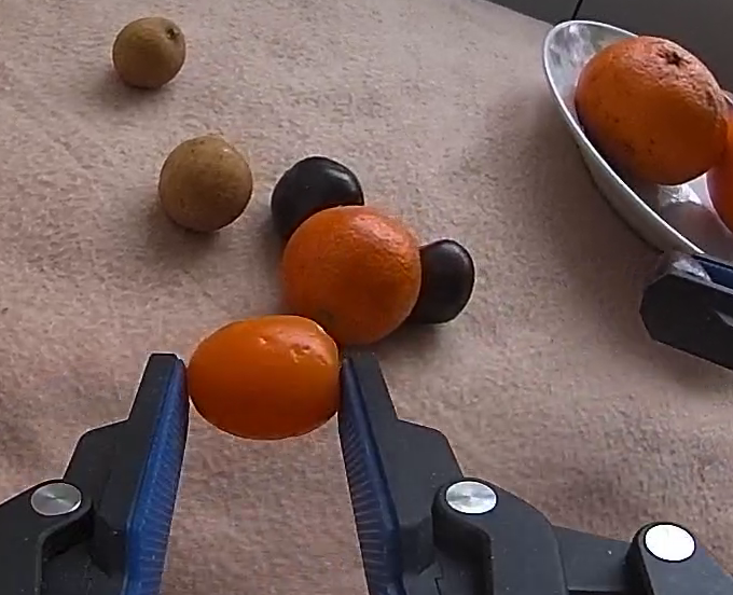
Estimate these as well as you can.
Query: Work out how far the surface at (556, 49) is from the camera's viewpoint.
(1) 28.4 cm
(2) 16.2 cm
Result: 1
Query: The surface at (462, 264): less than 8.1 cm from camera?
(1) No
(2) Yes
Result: 1
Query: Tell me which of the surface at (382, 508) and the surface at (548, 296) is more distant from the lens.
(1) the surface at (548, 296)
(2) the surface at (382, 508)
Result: 1
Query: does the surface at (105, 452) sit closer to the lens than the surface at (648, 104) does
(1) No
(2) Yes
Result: 2
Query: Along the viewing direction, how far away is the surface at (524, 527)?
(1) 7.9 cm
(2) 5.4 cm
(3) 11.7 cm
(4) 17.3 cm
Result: 1
